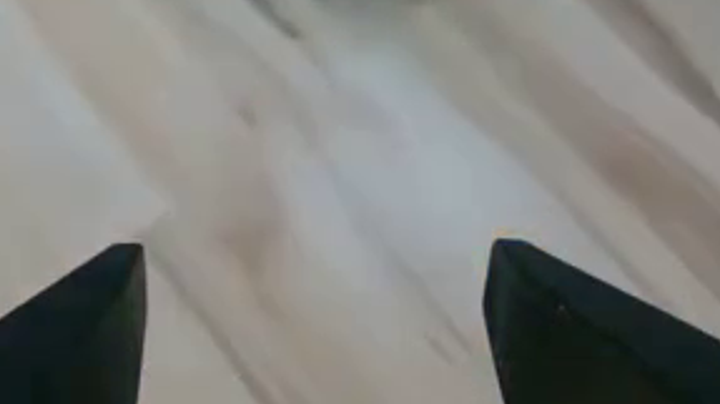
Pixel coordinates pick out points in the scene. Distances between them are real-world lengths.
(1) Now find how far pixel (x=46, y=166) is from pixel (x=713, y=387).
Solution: I get 28.6 cm.
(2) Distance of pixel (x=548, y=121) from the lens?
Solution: It's 32.3 cm away.
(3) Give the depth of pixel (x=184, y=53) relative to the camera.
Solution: Its depth is about 32.3 cm.
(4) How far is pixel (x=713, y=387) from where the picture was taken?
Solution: That's 7.1 cm.
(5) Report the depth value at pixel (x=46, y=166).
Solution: It's roughly 31.1 cm from the lens.
